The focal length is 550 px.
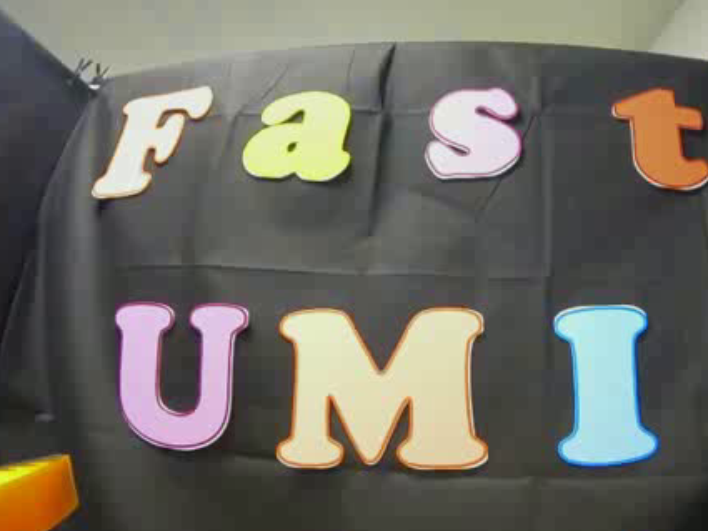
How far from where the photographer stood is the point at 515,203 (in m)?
0.98

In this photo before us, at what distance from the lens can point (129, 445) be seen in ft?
2.99

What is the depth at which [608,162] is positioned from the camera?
38.60 inches

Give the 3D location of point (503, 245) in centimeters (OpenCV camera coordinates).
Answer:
(26.2, -4.5, 94.1)

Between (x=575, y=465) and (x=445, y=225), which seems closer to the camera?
(x=575, y=465)

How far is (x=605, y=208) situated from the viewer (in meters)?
0.93

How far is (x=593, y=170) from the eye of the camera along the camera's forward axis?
976mm

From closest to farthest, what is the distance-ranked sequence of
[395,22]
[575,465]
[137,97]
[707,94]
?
[575,465] < [707,94] < [137,97] < [395,22]

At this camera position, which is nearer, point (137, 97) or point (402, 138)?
point (402, 138)

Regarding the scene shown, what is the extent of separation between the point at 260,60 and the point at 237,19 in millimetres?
1783

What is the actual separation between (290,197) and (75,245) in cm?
52.9

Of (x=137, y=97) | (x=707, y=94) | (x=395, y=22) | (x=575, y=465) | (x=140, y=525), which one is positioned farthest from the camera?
(x=395, y=22)

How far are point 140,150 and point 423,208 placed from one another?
73.7 cm

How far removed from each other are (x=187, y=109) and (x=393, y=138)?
55.9 cm

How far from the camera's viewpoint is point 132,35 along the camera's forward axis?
283.7 cm

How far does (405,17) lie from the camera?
2682 mm

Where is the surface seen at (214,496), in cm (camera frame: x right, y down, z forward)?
(-26.1, 43.3, 84.9)

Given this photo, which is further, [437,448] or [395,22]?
[395,22]

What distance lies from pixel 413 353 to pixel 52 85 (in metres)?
1.34

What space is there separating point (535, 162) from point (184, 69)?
39.91 inches

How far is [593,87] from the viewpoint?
108.6 cm

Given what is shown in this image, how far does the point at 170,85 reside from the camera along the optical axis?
138.5 centimetres

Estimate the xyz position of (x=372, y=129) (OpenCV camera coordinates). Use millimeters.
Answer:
(29, -326, 1121)
